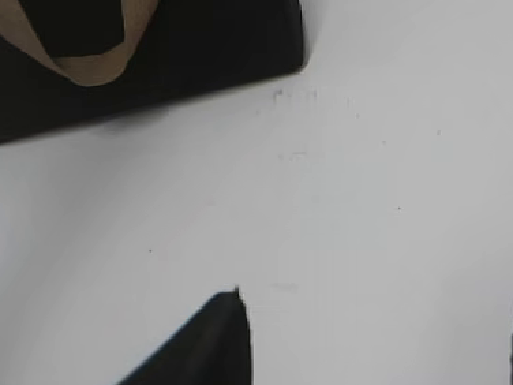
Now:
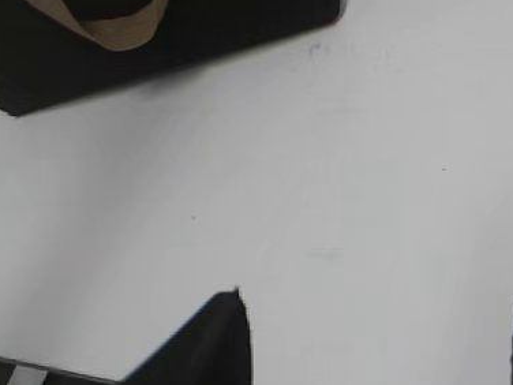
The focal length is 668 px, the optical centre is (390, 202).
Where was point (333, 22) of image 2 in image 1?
[297, 70]
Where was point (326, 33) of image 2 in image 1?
[290, 80]
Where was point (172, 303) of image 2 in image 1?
[128, 333]
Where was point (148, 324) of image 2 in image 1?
[101, 353]
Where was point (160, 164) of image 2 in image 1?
[121, 198]
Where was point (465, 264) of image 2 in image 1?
[421, 296]
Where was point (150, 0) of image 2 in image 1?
[122, 39]
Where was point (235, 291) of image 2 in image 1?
on the gripper
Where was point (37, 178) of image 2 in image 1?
out of view
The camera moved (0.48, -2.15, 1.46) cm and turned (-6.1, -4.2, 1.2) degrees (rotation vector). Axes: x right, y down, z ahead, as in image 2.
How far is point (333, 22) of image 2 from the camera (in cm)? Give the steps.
Match in image 1: (297, 70)
Lens distortion: small
Without the rotation = (297, 70) rotated by (6.1, 4.2, -1.2) degrees = (341, -3)
Shift in y = -3 - 22 = -25 px
Pixels from centre = -3 - 202 = -205 px
Depth = (focal length * move down - pixels from centre * move ahead) / shift = (668 * (-2.15) - (-205) * 1.46) / (-25) = (-1436.2 - (-299.3)) / (-25) = -1136.9 / (-25) = 45.5 cm
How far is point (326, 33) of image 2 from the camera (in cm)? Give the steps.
Match in image 1: (290, 80)
Lens distortion: small
Without the rotation = (290, 80) rotated by (6.1, 4.2, -1.2) degrees = (334, 8)
Shift in y = 8 - 33 = -25 px
Pixels from centre = 8 - 202 = -194 px
Depth = (focal length * move down - pixels from centre * move ahead) / shift = (668 * (-2.15) - (-194) * 1.46) / (-25) = (-1436.2 - (-283.24)) / (-25) = -1152.96 / (-25) = 46.1 cm
